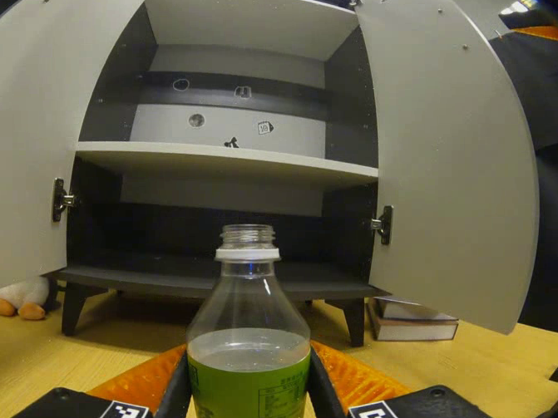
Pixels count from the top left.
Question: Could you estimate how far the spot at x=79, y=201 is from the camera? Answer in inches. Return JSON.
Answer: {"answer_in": 12.2}

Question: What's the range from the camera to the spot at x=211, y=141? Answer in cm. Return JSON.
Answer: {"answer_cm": 59.9}

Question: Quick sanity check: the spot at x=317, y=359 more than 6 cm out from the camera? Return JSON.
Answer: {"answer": true}

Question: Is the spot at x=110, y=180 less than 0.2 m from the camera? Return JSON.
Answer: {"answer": false}

